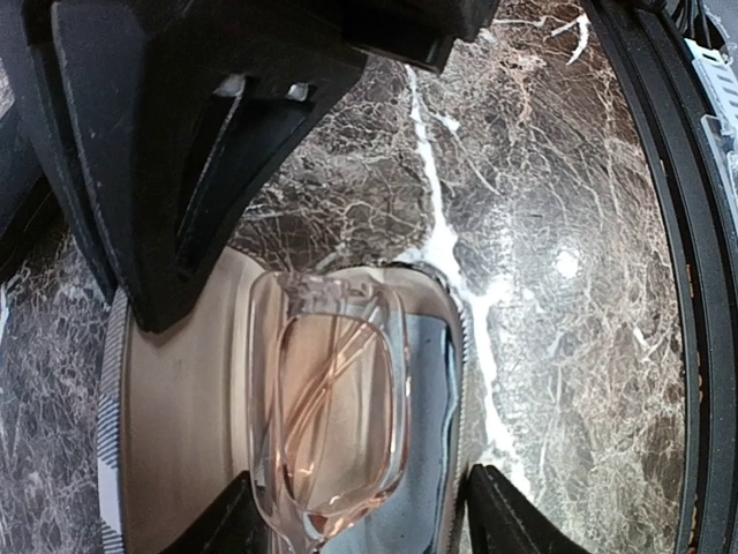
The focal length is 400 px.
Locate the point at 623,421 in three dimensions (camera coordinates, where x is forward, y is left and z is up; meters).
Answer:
(0.129, -0.107, -0.058)

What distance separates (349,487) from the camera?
3.82 inches

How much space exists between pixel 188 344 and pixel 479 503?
7.9 cm

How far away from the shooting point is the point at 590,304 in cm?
14.1

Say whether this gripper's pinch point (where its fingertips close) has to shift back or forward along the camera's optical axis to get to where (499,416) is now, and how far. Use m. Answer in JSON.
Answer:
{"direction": "forward", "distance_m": 0.041}

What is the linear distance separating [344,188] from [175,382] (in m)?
0.098

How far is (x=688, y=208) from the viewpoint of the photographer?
14.8cm

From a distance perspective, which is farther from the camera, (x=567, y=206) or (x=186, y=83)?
(x=567, y=206)

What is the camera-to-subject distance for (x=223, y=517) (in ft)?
0.219

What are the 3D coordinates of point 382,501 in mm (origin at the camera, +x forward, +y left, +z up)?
(96, -6, -61)

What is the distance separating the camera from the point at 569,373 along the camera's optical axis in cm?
13.5

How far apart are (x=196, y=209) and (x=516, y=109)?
147mm

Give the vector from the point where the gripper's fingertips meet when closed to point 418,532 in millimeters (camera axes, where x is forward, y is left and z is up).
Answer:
(2, -14, -17)

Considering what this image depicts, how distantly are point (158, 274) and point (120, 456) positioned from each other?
0.137ft

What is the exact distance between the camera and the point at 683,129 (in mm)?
158

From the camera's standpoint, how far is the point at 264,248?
14.9cm

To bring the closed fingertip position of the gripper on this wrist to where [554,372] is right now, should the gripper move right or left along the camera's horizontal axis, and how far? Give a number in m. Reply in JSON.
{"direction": "right", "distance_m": 0.071}

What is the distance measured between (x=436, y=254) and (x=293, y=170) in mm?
67

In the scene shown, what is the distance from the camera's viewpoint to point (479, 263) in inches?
5.73

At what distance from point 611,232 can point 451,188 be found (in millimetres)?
74

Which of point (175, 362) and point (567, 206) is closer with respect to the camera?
point (175, 362)

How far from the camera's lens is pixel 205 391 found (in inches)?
3.77

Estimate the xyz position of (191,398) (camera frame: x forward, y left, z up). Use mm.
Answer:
(91, 43, -30)

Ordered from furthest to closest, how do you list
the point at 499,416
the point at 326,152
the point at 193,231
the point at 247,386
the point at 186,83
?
the point at 326,152
the point at 499,416
the point at 247,386
the point at 193,231
the point at 186,83

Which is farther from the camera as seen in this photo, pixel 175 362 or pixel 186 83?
pixel 175 362

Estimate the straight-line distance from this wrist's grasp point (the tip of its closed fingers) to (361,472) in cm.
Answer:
0.7

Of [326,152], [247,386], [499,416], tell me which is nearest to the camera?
[247,386]
